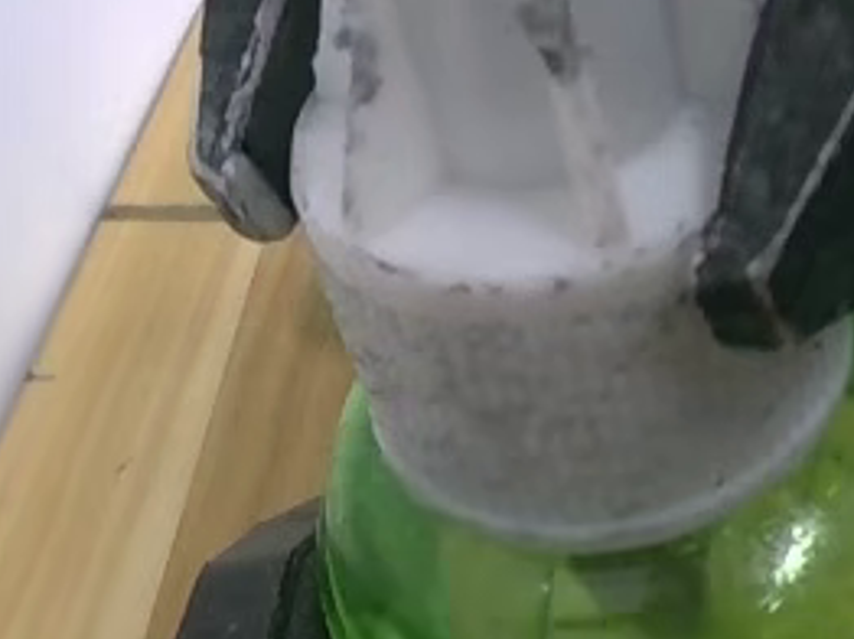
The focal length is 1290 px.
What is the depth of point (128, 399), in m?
0.337
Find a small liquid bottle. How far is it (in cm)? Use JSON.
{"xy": [660, 581], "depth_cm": 6.6}
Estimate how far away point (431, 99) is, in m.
0.057
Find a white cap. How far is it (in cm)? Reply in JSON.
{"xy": [536, 14], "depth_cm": 5.4}
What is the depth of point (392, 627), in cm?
7.2
